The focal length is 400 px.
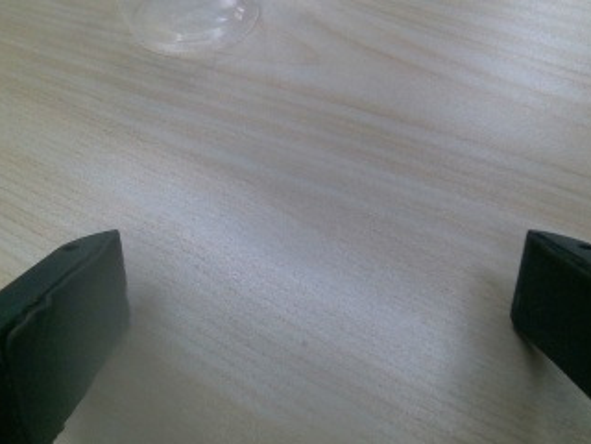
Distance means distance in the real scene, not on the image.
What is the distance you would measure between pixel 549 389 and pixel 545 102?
93 millimetres

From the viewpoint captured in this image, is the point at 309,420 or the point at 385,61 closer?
the point at 309,420

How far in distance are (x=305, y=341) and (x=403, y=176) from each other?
0.058 meters

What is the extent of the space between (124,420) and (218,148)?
0.080m

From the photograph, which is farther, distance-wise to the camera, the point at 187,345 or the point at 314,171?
the point at 314,171

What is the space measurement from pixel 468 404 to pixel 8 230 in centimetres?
13.3

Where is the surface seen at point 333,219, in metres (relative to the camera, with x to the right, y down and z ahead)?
(0.011, -0.001, 0.117)

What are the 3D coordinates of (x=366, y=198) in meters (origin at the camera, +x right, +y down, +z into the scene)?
(0.021, -0.007, 0.121)

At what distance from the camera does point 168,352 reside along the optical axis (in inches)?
3.94

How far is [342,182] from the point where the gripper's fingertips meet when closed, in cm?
2.3

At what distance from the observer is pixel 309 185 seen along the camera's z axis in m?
0.122

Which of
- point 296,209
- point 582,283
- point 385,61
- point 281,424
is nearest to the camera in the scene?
point 582,283

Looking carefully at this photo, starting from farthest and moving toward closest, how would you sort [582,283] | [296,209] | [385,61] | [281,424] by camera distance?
[385,61] → [296,209] → [281,424] → [582,283]

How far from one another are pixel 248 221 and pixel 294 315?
1.20 inches

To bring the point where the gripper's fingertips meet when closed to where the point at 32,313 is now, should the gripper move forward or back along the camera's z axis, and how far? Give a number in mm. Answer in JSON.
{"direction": "back", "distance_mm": 56}

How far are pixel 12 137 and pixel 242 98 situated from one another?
77 millimetres

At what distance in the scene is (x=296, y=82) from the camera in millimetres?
140

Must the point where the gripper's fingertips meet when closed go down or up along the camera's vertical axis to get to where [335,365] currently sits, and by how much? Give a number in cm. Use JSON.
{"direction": "down", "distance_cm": 2.9}

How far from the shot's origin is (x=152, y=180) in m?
0.122

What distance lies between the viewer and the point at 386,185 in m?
0.123

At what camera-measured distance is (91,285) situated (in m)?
0.072

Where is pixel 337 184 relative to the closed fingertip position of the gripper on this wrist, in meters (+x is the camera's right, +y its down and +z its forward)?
(0.007, -0.018, 0.010)

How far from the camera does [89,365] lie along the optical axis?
7.1cm

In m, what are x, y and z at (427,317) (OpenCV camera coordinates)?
(0.034, 0.025, 0.105)

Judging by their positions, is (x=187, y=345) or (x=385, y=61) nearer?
(x=187, y=345)

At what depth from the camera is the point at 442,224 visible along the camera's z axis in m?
0.117

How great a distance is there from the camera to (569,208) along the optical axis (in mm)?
120
